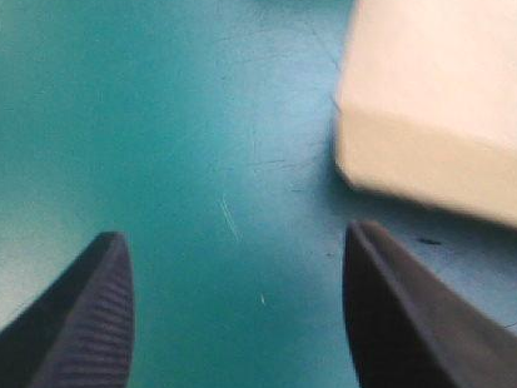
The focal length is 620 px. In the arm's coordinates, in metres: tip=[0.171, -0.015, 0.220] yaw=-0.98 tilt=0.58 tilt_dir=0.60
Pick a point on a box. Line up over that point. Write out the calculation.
Box: pixel (497, 66)
Spot straight below the gripper: (237, 259)
Error right in the image ≈ 0.121 m
Error up in the image ≈ 0.082 m
Image right, in the arm's axes = (cos(yaw), sin(yaw)) = (cos(-0.98), sin(-0.98)) = (0.557, -0.830)
Image up, in the arm's axes = (-sin(yaw), cos(yaw)) = (0.830, 0.557)
Move = error right × image right + error up × image up = 0.121 × (0.557, -0.830) + 0.082 × (0.830, 0.557) = (0.135, -0.055) m
Target = tip + move = (0.171, -0.015) + (0.135, -0.055) = (0.306, -0.070) m
Length of the move = √(0.135² + (-0.055)²) = 0.146 m
Lined up to begin with (within 0.02 m)? 0.146 ≥ 0.02, so no
